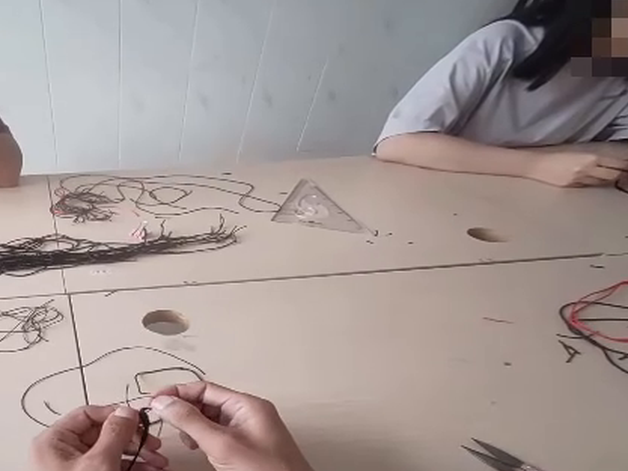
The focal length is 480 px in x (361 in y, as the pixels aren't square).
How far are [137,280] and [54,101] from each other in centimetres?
151.8

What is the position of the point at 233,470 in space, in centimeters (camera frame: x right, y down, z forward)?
(-3.5, 18.1, 26.1)

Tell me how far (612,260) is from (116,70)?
1604 millimetres

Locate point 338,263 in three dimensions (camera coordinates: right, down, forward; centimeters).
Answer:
(3.0, 4.9, 69.2)

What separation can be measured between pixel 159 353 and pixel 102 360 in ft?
0.19

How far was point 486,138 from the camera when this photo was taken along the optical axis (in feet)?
4.07

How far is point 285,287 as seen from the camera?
0.62m

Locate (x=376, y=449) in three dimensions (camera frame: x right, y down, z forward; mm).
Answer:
(57, 222, 395)

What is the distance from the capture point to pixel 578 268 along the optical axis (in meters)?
0.79

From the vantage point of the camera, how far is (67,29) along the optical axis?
1.61 m

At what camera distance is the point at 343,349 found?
1.685ft

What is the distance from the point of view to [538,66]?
116.5 centimetres

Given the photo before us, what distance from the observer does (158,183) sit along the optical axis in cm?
89.6

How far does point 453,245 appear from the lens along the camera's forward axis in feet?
2.65

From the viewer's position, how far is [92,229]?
67.4 centimetres
